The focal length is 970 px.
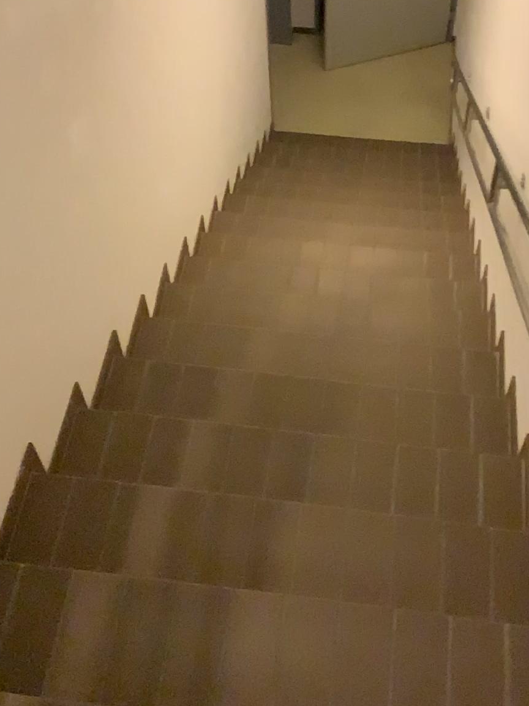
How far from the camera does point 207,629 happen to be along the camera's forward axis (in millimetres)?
1901

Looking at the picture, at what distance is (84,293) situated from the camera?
2.56 meters

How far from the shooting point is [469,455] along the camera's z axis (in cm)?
258

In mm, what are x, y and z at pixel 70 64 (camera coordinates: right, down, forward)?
(-454, -672, 2234)

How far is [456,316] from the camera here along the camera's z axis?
133 inches

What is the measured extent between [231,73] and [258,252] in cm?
113

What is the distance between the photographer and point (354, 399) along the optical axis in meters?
2.81

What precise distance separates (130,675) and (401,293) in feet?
6.54

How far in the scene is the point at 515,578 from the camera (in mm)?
2120

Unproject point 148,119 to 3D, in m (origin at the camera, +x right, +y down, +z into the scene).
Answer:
(-0.37, -0.74, 3.05)

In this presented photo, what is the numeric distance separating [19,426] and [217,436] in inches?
22.7

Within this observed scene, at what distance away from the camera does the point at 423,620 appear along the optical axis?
1.94 m

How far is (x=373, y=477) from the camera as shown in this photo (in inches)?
96.2

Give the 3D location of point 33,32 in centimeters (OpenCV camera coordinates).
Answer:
(-48, -67, 199)

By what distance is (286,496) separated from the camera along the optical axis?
2.34 metres

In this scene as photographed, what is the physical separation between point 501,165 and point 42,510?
1.91m

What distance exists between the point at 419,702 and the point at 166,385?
1.26 meters
